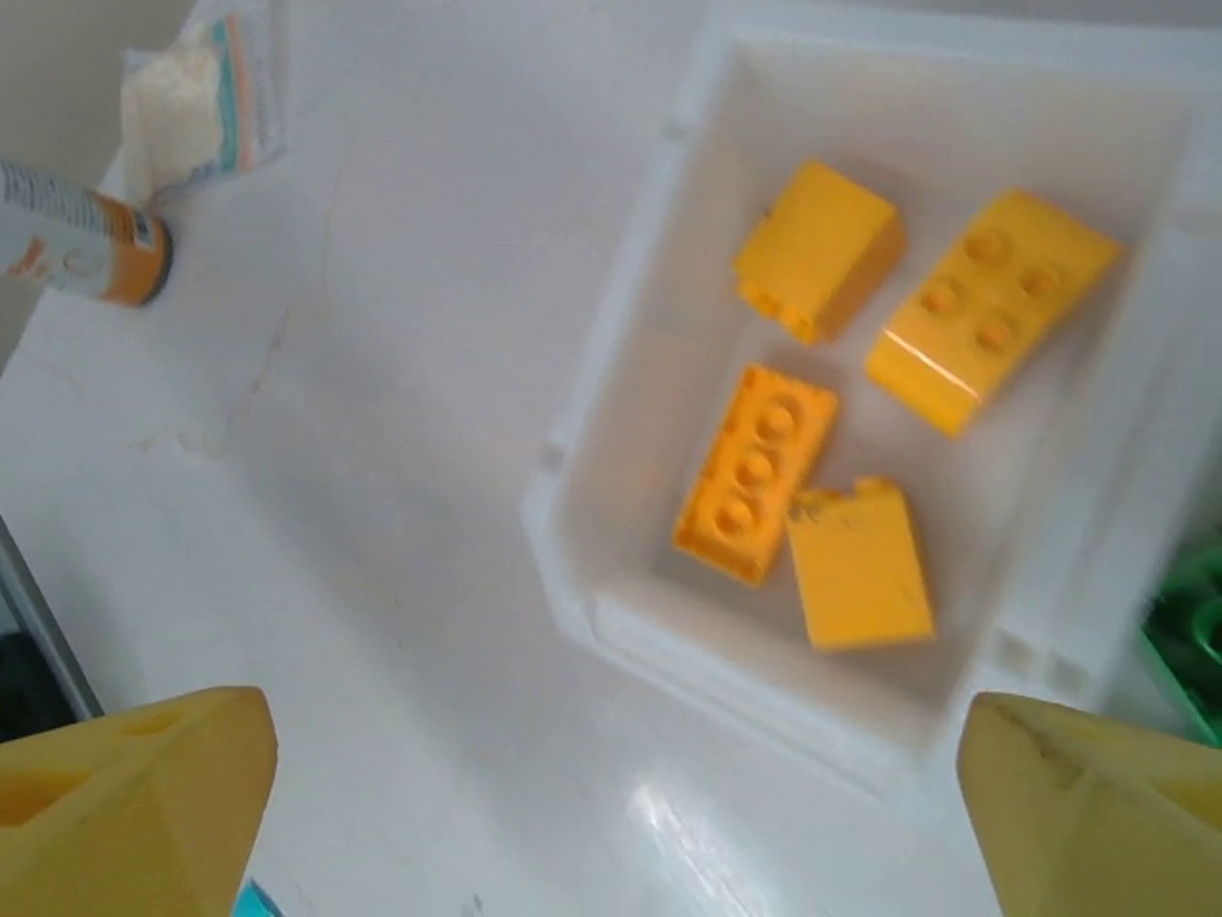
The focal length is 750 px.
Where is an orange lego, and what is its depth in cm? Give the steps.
Position in the image: (778, 419)
Edges: (714, 564), (797, 381)
Apparent size = √((797 − 714)² + (564 − 381)²) = 201 px
Physical size ≈ 6.3 cm
Distance from the camera = focal length × physical size / apparent size = 750 × 6.3 / 201 = 23.5 cm
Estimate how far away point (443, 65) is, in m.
0.332
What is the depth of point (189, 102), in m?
0.403
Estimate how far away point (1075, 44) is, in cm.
15.0
